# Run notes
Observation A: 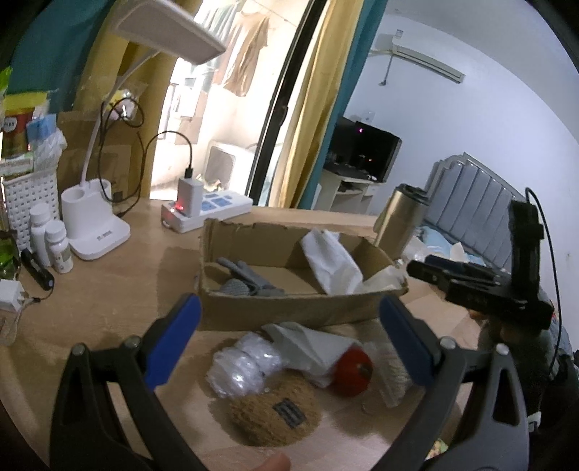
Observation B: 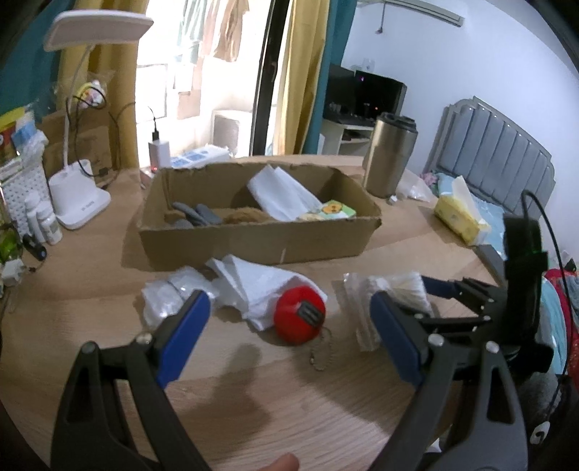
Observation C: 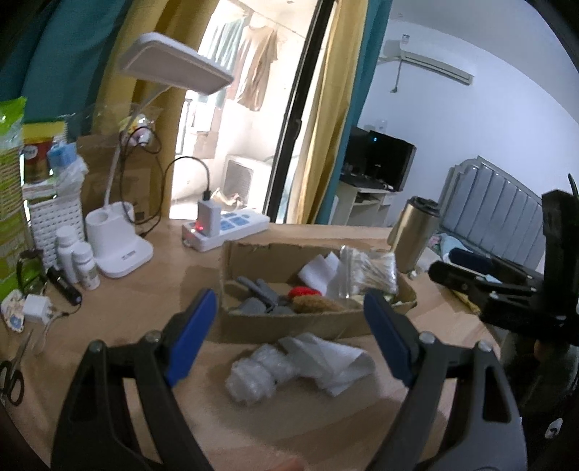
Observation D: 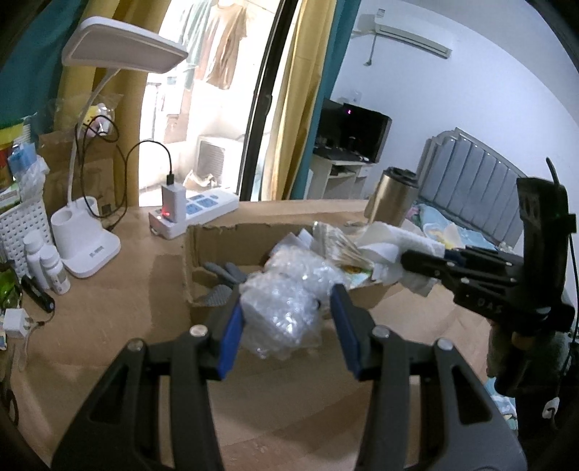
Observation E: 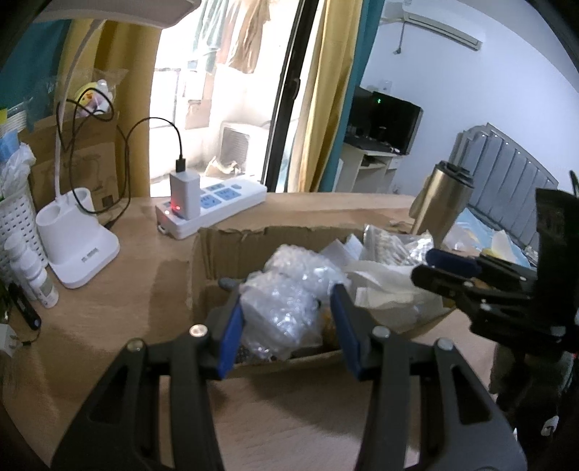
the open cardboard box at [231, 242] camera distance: 21 centimeters
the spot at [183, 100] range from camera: 171 centimeters
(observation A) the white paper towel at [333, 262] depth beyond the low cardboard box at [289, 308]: 12 centimeters
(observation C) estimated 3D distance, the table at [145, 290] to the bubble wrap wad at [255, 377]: 20 centimeters
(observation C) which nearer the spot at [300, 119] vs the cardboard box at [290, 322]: The cardboard box at [290, 322]
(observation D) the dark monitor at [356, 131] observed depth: 171 centimeters
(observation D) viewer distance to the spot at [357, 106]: 165 centimeters
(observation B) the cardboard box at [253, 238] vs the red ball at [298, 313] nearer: The red ball
